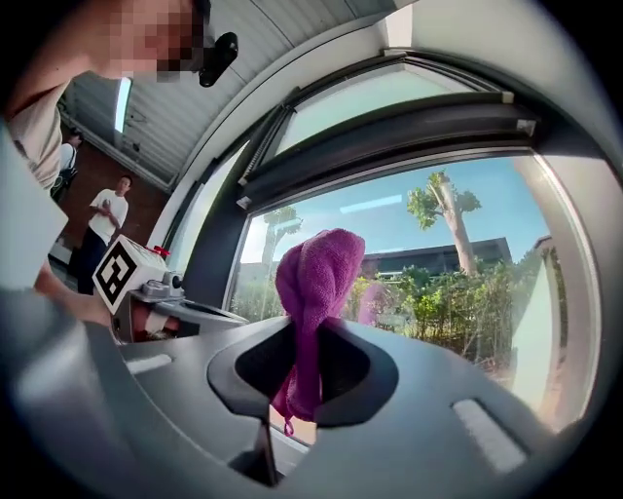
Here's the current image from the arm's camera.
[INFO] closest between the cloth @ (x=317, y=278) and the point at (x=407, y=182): cloth @ (x=317, y=278)
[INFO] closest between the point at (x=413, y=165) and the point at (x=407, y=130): point at (x=407, y=130)
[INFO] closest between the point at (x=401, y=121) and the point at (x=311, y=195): point at (x=401, y=121)
